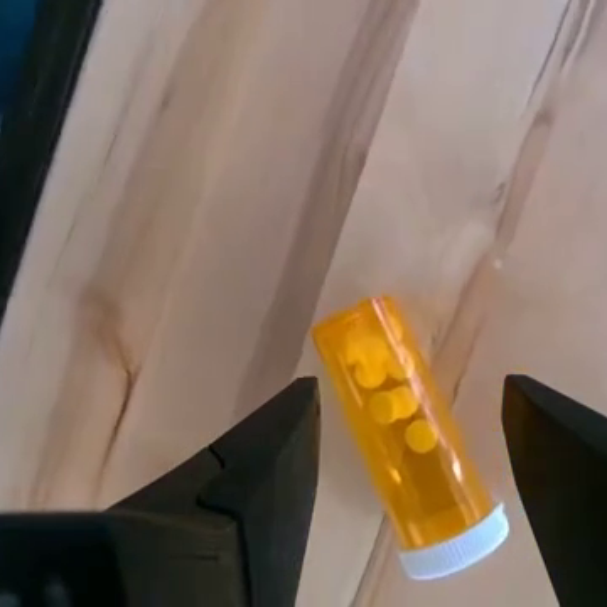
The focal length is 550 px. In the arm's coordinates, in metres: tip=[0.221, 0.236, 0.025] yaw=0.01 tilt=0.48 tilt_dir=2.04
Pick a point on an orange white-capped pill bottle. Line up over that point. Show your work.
Orange white-capped pill bottle: at (407, 440)
Going straight down, the gripper lands at: (431, 389)
Error right in the picture ≈ -0.005 m
Error up in the picture ≈ -0.011 m
Picture right, in the arm's axes = (cos(yaw), sin(yaw)) = (cos(0.01), sin(0.01)) = (1.000, 0.010)
Picture up, in the arm's axes = (-sin(yaw), cos(yaw)) = (-0.010, 1.000)
Move = error right * picture right + error up * picture up = -0.005 * (1.000, 0.010) + (-0.011) * (-0.010, 1.000) = (-0.005, -0.011) m
Target = tip + move = (0.221, 0.236) + (-0.005, -0.011) = (0.216, 0.225) m
Length of the move = sqrt((-0.005)^2 + (-0.011)^2) = 0.012 m
Lined up already (within 0.02 m)? 0.012 < 0.02, so yes
